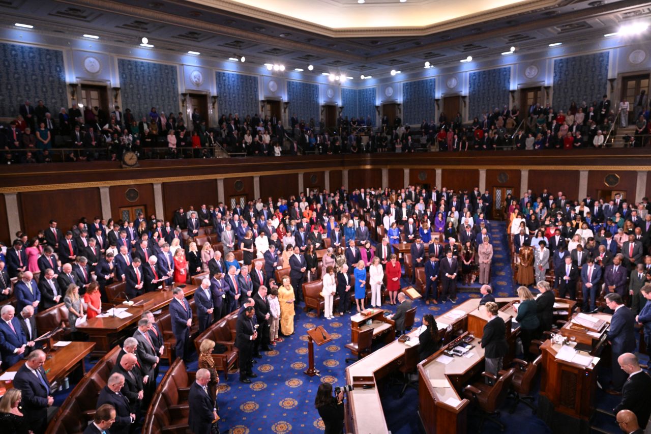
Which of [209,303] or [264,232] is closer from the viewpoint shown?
[209,303]

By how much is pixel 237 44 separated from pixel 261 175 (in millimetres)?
6582

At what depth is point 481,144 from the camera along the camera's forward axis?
20.6 metres

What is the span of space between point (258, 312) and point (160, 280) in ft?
10.1

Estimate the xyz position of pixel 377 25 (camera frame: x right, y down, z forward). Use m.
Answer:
(2.55, -9.37, 20.42)

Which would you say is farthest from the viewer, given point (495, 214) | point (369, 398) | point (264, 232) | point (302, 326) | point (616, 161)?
point (495, 214)

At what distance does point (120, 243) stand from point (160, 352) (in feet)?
21.4

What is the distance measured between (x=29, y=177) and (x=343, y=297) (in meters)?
11.2

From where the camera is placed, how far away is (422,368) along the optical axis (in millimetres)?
6426

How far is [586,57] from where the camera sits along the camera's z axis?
66.5 ft

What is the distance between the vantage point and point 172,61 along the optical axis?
66.8 feet

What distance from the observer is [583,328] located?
23.2 feet

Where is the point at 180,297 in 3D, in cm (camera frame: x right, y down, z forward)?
(-272, 150, 780)

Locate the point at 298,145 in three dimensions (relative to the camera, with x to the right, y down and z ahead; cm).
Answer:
(-148, -387, 2266)

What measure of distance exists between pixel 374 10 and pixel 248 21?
6637mm

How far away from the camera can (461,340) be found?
24.7ft

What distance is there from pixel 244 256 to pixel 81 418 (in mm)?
7258

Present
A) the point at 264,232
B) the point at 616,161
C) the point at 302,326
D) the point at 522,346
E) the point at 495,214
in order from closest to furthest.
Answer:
the point at 522,346
the point at 302,326
the point at 264,232
the point at 616,161
the point at 495,214

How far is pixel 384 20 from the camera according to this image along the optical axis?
66.9 feet

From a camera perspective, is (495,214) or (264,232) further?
(495,214)

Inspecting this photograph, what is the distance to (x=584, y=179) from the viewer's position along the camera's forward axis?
17625 mm

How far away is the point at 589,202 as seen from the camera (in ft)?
51.3

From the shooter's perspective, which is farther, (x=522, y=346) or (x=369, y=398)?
(x=522, y=346)
